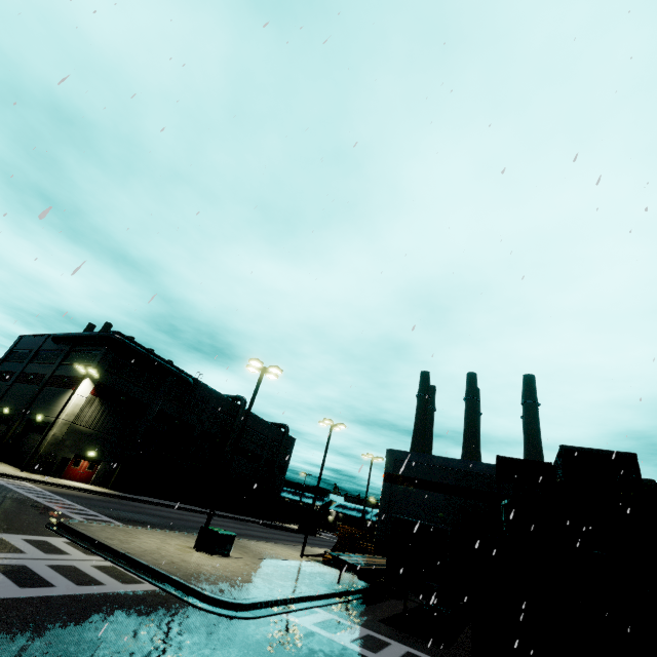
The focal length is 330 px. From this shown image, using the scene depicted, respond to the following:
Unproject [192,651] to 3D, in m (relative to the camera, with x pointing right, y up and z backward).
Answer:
(-2.93, -6.96, -7.08)

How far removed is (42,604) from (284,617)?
22.9 feet

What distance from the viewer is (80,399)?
108ft

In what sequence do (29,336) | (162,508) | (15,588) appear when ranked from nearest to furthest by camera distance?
(15,588) < (162,508) < (29,336)

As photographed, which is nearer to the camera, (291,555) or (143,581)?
(143,581)

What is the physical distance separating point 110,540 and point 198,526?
54.9ft

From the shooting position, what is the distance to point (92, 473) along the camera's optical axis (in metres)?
34.2

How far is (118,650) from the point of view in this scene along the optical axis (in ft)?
20.8

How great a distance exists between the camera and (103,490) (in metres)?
32.5

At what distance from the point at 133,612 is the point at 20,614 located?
243 cm

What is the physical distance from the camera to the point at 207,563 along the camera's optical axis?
14.2 meters

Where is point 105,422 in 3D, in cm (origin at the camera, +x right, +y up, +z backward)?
(-2396, -1008, -3525)

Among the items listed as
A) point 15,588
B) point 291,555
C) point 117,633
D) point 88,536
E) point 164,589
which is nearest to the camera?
point 117,633

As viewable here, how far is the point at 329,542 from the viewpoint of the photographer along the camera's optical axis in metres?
51.6

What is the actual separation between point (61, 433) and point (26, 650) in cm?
3344

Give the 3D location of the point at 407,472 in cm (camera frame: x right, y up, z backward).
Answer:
(820, -1507, -3431)

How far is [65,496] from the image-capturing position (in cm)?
2380

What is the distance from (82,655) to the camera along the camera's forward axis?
5.88 meters

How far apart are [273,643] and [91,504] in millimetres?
21809

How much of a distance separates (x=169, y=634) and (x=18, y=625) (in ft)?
9.61

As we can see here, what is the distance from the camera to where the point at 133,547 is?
1330cm

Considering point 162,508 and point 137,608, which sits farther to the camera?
point 162,508

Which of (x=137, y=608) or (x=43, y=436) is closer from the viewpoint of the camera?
(x=137, y=608)
